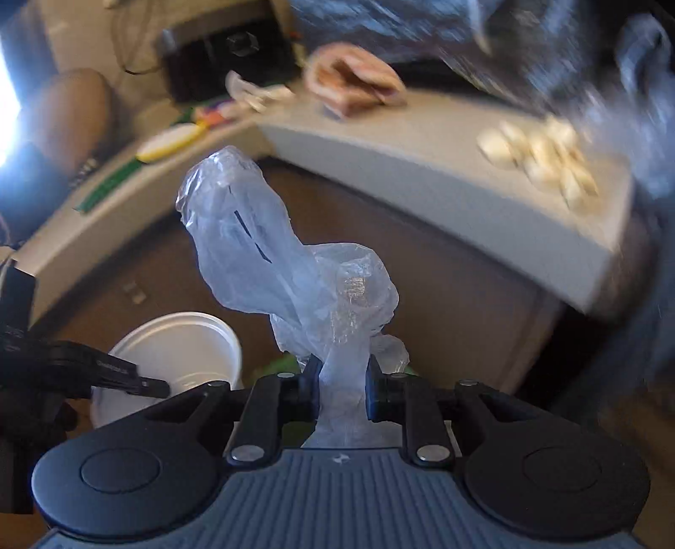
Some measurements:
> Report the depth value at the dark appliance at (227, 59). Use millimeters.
The camera is 454mm from the dark appliance at (227, 59).
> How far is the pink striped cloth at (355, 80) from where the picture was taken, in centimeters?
About 30.7cm from the camera.
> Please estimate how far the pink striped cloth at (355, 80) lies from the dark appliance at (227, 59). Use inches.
About 13.2in apart.
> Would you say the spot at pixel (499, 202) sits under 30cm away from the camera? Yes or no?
Yes
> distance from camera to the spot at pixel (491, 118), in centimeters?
The camera is 24.7cm from the spot at pixel (491, 118).
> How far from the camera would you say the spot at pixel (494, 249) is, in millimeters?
206mm.
